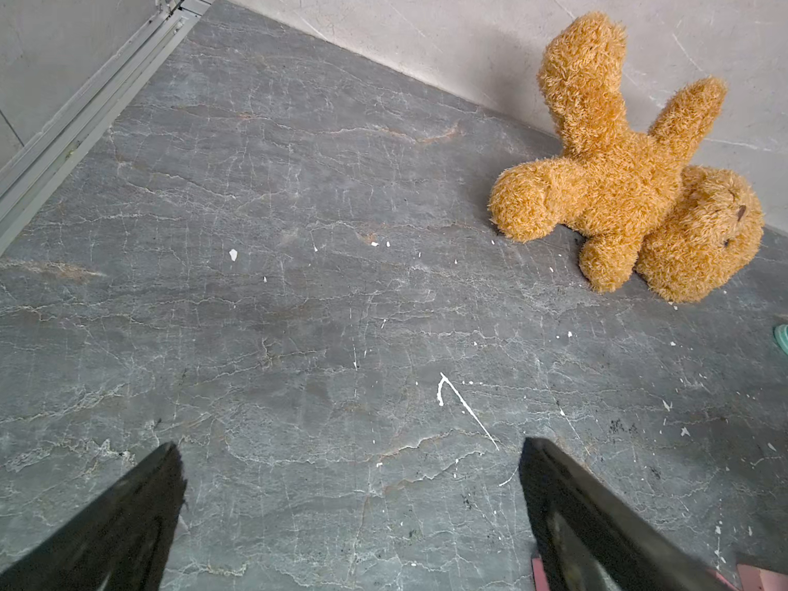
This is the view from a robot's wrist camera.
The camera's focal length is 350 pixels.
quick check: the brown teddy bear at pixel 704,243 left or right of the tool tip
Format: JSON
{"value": "right"}
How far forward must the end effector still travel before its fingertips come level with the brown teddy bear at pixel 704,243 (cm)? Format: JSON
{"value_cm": 25.6}
